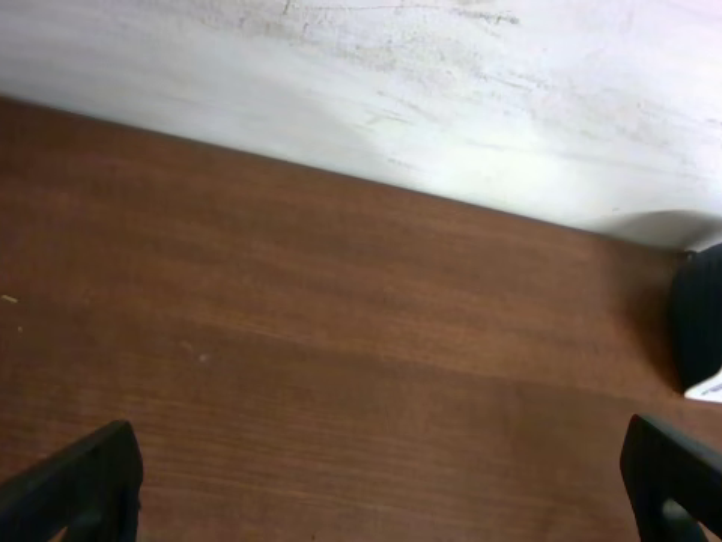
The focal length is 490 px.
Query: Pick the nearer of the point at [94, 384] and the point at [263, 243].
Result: point at [94, 384]
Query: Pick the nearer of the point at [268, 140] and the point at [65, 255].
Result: point at [65, 255]
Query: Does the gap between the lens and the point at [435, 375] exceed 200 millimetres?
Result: yes
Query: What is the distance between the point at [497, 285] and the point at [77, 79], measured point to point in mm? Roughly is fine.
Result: 358
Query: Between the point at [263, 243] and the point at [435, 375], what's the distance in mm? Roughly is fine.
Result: 164
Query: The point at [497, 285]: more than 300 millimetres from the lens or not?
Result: yes
